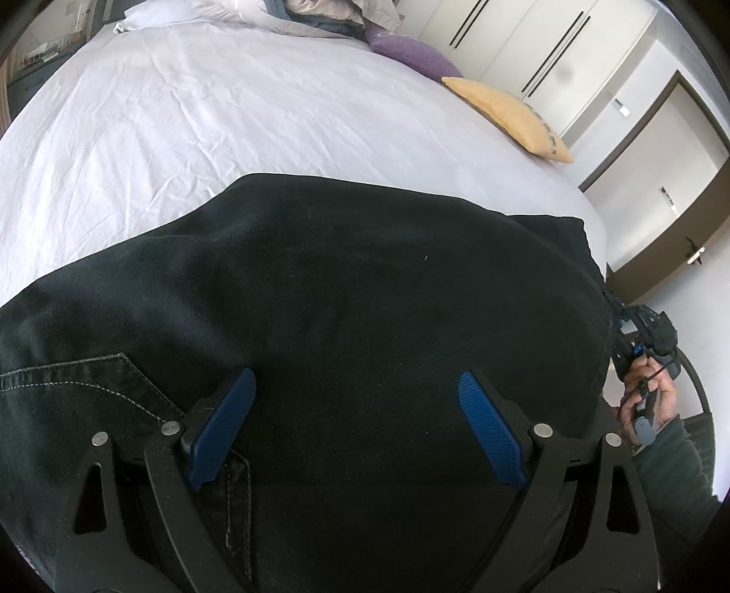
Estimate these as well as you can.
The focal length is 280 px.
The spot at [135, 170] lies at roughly 0.21 m from the camera.
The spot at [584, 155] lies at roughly 1.92 m from the camera.
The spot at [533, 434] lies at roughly 0.07 m from the camera.
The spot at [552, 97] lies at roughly 1.82 m from the camera.
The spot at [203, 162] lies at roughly 0.25 m from the camera.
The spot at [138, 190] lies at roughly 0.21 m from the camera.
